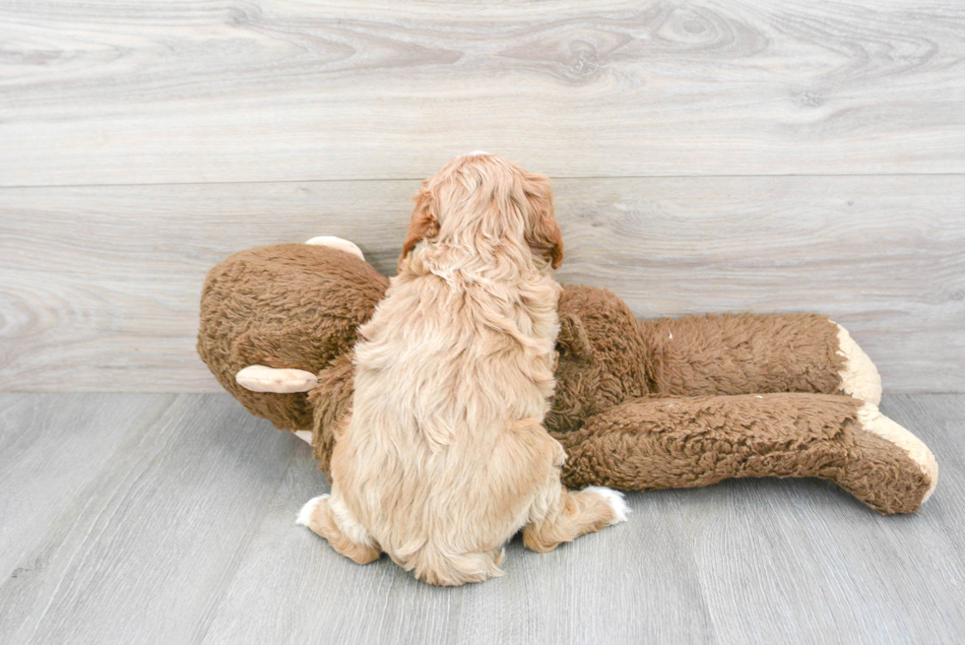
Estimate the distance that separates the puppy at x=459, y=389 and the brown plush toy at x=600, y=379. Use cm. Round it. Approximately 15 centimetres.
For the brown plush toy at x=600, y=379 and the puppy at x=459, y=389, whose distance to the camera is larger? The brown plush toy.
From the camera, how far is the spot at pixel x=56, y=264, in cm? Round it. Approximately 78 centimetres.
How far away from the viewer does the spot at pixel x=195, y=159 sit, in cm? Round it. Approximately 73 centimetres.
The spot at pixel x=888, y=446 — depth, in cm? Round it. Approximately 62 centimetres.
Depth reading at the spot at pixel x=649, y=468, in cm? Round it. Approximately 64 centimetres.
